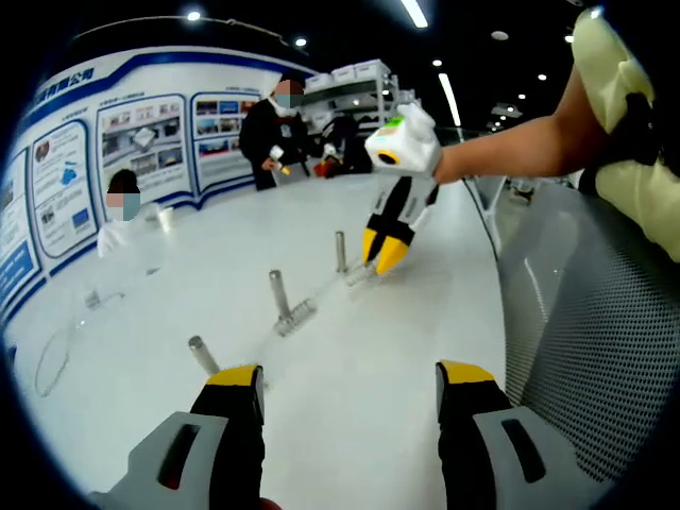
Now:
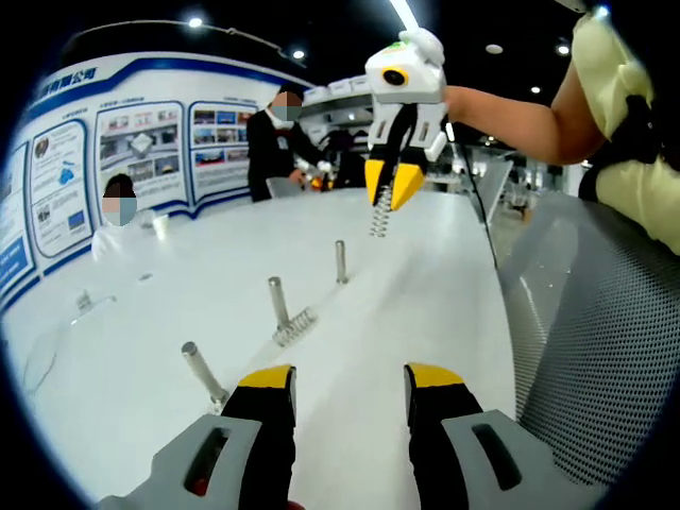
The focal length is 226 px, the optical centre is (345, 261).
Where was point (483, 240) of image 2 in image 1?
[483, 232]
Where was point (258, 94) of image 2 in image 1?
[261, 82]
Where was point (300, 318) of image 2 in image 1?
[300, 308]
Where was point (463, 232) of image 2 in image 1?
[465, 222]
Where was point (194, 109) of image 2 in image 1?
[196, 101]
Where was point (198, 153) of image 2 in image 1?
[201, 144]
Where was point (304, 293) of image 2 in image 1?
[304, 283]
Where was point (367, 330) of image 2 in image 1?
[365, 320]
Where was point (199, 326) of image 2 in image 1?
[204, 318]
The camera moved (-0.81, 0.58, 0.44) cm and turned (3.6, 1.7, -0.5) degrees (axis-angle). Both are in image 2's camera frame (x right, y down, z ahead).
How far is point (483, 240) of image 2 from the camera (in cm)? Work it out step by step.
Match in image 1: (483, 232)
Lens distortion: too large to triangulate
Depth by eye ≈ 45.8 cm
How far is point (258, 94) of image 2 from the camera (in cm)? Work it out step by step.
Match in image 1: (261, 82)
Lens distortion: too large to triangulate
Depth by eye ≈ 209.4 cm
